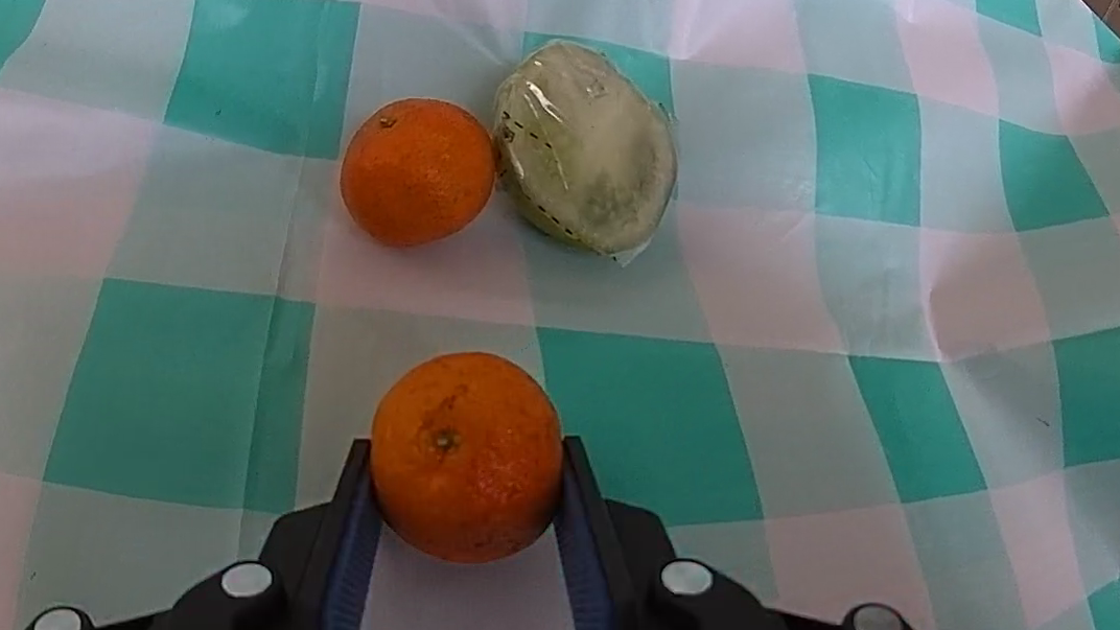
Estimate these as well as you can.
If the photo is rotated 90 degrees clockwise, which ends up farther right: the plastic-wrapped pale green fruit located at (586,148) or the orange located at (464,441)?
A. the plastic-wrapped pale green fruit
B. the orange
A
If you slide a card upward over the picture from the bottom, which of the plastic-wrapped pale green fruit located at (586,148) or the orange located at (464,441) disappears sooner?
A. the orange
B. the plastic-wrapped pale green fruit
A
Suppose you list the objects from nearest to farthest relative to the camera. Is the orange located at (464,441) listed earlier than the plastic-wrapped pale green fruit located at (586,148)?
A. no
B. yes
B
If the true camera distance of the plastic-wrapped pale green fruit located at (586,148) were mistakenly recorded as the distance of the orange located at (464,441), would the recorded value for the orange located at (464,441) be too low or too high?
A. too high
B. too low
A
